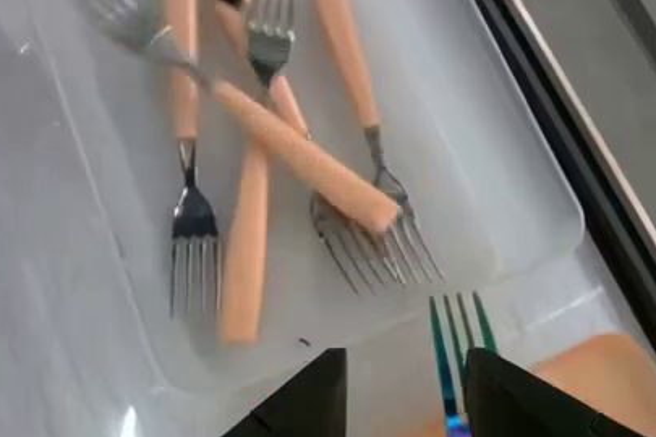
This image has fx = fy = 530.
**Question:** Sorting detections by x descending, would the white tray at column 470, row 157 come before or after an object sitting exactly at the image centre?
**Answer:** before

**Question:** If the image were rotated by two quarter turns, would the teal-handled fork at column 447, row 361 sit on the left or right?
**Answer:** left

